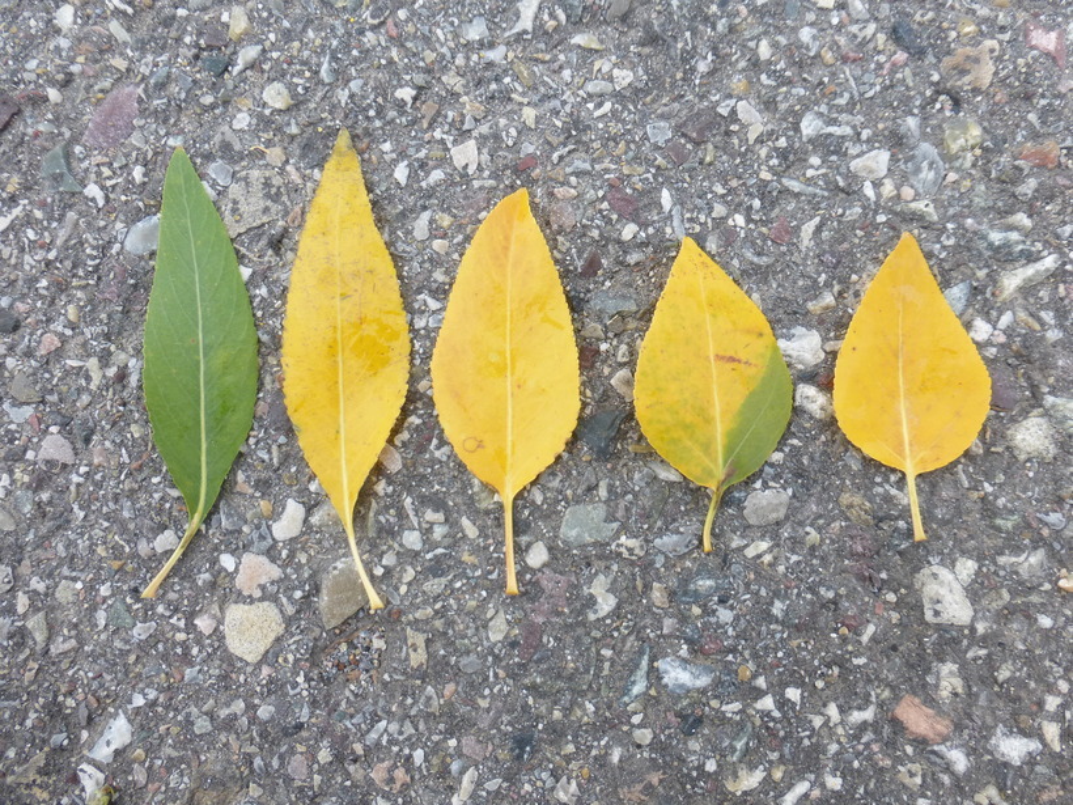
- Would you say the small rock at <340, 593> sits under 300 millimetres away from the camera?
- yes
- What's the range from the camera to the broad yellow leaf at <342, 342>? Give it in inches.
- around 8.2 inches
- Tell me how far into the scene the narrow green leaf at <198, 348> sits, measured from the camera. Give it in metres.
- around 0.209 metres
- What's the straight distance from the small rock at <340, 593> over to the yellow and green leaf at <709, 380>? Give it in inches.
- around 3.1 inches
